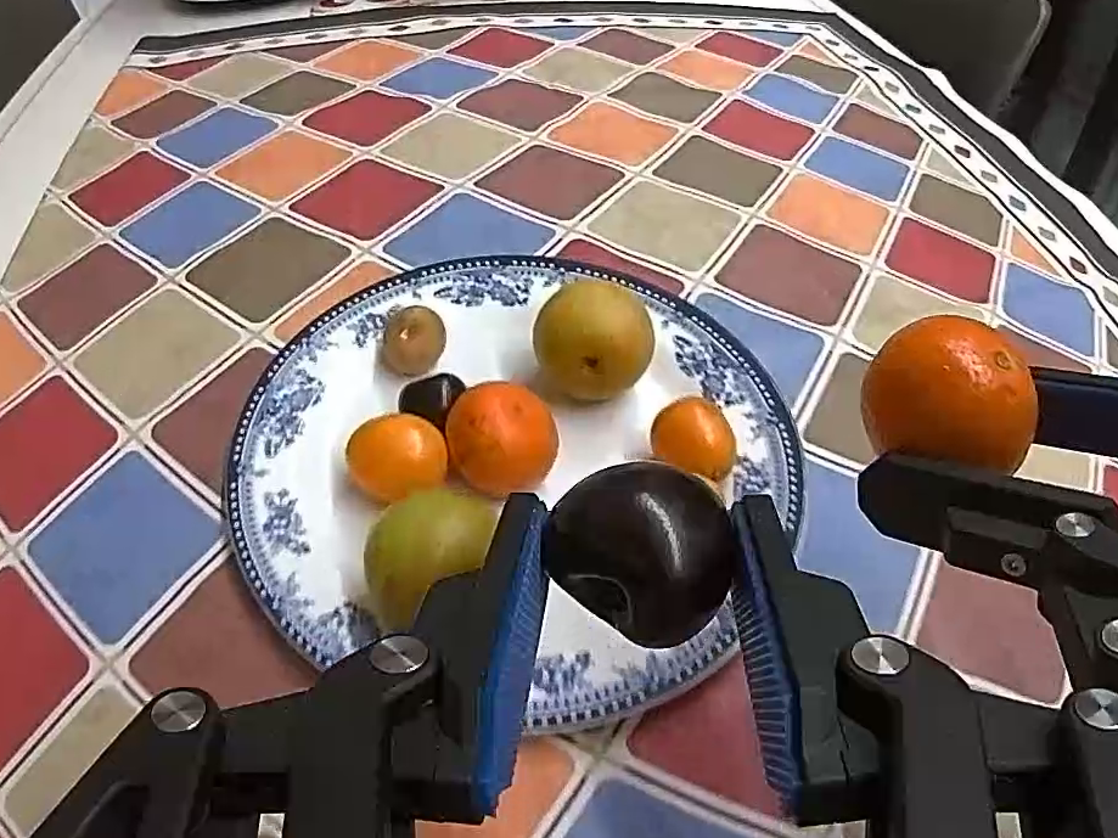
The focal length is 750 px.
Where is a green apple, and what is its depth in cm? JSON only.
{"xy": [422, 554], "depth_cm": 19.9}
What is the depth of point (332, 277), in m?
0.349
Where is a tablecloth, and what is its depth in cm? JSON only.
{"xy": [453, 146], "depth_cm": 45.4}
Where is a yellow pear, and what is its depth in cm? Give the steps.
Pixel: (593, 341)
Edge pixels: (594, 279), (594, 404)
Apparent span = 404 - 279 = 125 px
Real span ≈ 4.9 cm
Distance = focal length * real span / apparent span = 750 * 4.9 / 125 = 29.4 cm
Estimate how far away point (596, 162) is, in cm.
45.5
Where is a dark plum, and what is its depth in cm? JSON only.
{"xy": [641, 554], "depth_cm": 10.5}
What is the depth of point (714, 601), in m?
0.109
